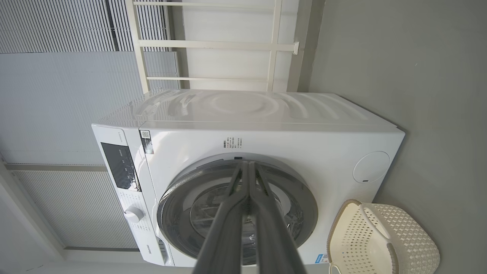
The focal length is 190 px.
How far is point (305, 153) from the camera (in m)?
0.458
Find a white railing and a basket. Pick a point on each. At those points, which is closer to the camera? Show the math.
White railing: at (272, 46), depth ~ 101.2 cm
Basket: at (391, 238), depth ~ 36.3 cm
Comparison: 36.3 < 101.2
Answer: basket
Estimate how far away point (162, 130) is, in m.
0.426
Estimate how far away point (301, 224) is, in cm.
52.6
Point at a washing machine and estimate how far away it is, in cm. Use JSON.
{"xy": [176, 139], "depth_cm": 43.2}
